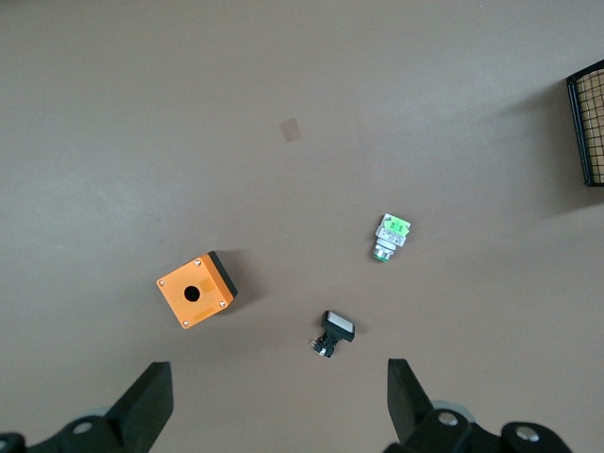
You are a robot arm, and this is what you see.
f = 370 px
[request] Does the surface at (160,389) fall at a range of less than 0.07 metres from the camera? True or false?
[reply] False
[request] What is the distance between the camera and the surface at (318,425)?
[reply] 0.568 metres
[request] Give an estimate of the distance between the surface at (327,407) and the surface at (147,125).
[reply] 0.502 metres
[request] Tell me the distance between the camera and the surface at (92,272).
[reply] 0.555 metres
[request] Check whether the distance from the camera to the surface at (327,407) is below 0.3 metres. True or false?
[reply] False
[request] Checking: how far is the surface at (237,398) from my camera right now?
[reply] 0.568 metres
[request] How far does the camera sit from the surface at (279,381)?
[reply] 0.563 metres
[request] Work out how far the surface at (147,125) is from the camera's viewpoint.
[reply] 0.528 metres
